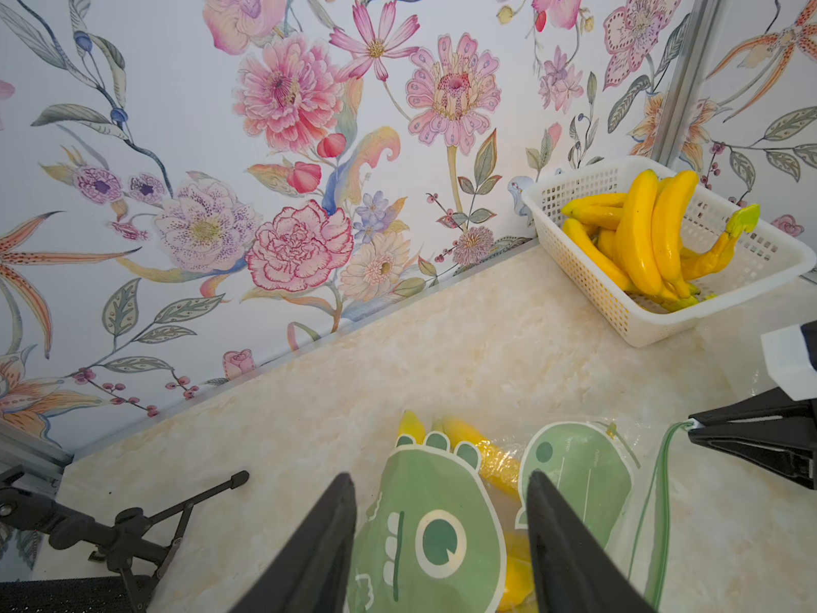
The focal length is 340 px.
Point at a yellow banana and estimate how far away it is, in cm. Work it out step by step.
Pixel: (632, 245)
Edge pixels: (633, 181), (639, 290)
Span in pixels = sqrt((639 - 633)^2 + (290 - 181)^2) = 109 px
Physical span ≈ 15.1 cm
Distance from the camera = focal length * physical span / span in pixels = 340 * 15.1 / 109 = 47.1 cm
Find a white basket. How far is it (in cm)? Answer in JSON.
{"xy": [771, 258], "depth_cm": 46.9}
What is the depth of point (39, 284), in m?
0.391
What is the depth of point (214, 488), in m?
0.407
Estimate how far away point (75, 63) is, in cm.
31.2
